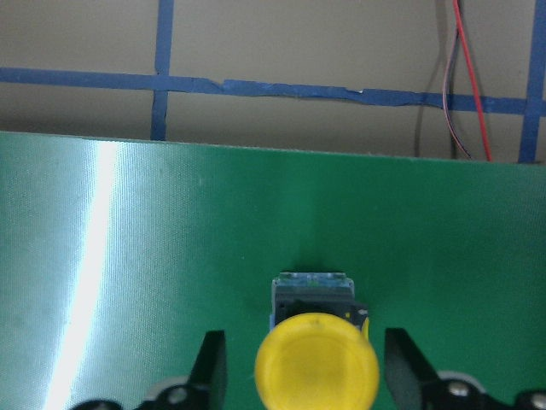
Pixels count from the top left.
Please compare point 292,295 and the yellow button at 316,370 and say which is nearer to the camera. yellow button at 316,370
Measure how far point 462,39 and the yellow button at 316,370 are from each other. (in cm) Digits only. 21.0
How far back from the lens is point 289,39? (in cm) Digits only. 24.8
